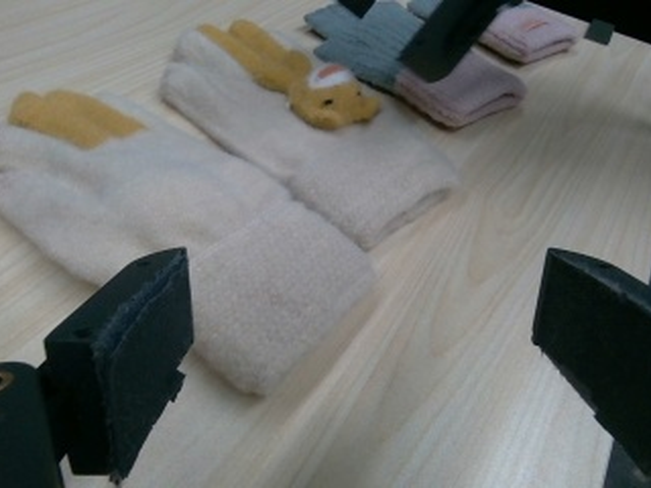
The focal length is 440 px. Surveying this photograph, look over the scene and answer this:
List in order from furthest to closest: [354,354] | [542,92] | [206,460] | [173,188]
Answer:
[542,92]
[173,188]
[354,354]
[206,460]

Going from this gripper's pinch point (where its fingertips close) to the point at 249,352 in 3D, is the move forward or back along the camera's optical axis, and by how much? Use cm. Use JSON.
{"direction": "forward", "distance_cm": 3.4}

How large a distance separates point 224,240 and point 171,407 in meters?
0.064

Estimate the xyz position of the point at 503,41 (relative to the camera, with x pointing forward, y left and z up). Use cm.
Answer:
(33.1, -13.4, 15.3)

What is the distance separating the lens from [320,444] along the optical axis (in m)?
0.142

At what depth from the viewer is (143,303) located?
76 mm

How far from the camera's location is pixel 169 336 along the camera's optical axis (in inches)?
3.39

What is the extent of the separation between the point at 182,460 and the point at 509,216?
0.183m

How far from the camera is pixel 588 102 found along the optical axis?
1.016 ft

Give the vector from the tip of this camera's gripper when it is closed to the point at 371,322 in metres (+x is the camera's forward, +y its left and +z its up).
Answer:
(0.062, -0.008, -0.025)

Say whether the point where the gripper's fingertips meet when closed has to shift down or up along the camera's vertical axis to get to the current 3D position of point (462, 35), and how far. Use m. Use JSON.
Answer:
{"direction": "up", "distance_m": 0.091}

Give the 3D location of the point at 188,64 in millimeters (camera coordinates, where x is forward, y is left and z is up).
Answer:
(267, 84, 110)

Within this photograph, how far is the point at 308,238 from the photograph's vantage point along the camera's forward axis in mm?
180

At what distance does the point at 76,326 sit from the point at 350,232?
141 millimetres

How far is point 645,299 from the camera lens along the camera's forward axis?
7.1cm

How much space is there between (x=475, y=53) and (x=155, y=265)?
0.290m

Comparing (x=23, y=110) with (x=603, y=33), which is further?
(x=603, y=33)

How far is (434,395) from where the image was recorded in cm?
15.7

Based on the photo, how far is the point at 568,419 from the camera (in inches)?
6.19

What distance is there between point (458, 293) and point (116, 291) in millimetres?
146

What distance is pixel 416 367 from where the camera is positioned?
0.538 ft

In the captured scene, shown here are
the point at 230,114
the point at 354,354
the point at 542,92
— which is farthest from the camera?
the point at 542,92

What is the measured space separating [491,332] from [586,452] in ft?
0.165

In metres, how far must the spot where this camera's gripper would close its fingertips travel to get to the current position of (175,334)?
0.048

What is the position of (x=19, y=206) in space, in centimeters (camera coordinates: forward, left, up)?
(18.8, 13.2, 1.6)

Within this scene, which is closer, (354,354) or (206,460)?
(206,460)

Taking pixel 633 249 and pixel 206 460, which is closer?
pixel 206 460
